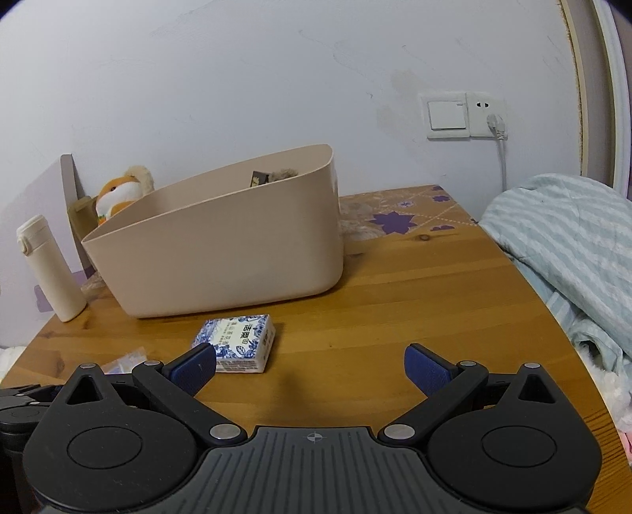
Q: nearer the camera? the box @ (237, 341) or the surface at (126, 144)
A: The box @ (237, 341).
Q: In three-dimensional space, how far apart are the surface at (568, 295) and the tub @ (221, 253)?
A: 36.1 centimetres.
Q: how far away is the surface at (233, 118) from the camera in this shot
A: 47.0 centimetres.
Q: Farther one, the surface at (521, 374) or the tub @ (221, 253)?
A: The tub @ (221, 253).
